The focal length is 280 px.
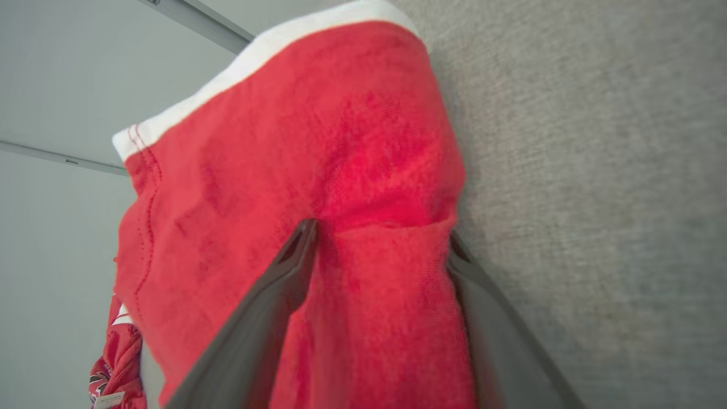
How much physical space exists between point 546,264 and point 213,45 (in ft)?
2.294

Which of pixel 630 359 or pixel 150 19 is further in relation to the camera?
pixel 150 19

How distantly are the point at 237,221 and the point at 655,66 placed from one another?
0.473ft

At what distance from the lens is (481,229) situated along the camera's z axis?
0.282 feet

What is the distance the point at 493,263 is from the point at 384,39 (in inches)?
3.09

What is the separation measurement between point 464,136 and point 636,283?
60 millimetres

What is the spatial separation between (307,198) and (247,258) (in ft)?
0.127

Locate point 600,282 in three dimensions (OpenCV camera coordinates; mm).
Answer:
(57, 19, 66)

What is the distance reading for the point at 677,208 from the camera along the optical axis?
0.060 meters

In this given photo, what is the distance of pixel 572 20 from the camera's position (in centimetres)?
8.3

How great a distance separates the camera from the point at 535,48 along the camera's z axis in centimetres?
8.8

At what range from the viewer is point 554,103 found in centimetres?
8.1

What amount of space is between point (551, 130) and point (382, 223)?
0.057m

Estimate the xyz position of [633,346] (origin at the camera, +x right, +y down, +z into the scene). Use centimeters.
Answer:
(6.0, 3.2, 6.0)

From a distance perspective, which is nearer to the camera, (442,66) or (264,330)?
(264,330)

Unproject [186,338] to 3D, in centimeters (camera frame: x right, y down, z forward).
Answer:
(-7.9, 6.0, 12.2)

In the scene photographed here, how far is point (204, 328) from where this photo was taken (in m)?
0.122

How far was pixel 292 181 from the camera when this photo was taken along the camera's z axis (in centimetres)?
10.7

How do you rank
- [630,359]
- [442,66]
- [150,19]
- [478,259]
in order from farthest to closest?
[150,19] > [442,66] > [478,259] > [630,359]

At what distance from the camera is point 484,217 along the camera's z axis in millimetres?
86

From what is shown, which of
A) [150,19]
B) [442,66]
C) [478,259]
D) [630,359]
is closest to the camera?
[630,359]

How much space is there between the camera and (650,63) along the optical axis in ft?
0.226

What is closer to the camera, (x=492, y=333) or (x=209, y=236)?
(x=492, y=333)
